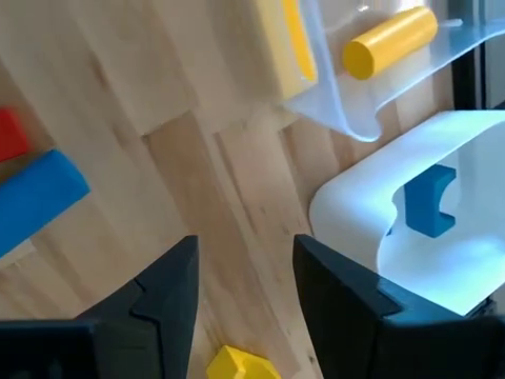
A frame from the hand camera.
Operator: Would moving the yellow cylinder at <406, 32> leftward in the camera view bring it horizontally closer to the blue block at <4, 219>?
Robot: yes
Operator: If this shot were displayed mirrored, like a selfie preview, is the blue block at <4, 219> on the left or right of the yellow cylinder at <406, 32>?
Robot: right
